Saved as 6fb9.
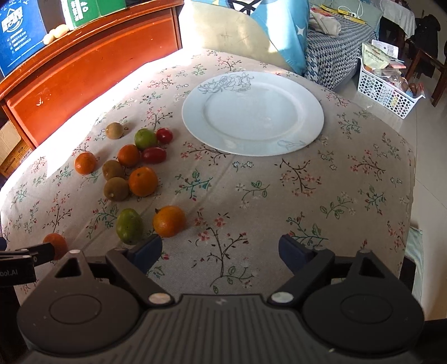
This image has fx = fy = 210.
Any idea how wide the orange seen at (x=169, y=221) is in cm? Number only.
3.1
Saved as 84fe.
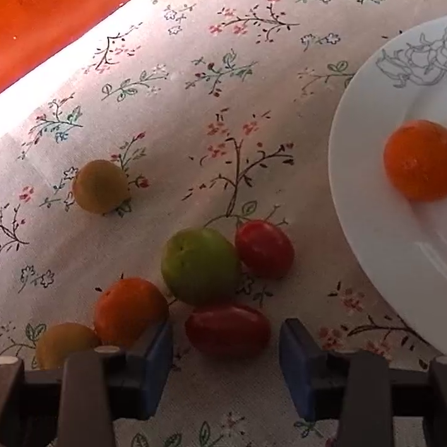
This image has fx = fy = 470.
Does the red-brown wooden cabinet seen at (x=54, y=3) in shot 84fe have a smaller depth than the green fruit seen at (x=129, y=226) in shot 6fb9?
No
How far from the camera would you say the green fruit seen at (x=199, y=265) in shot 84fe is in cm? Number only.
16.8
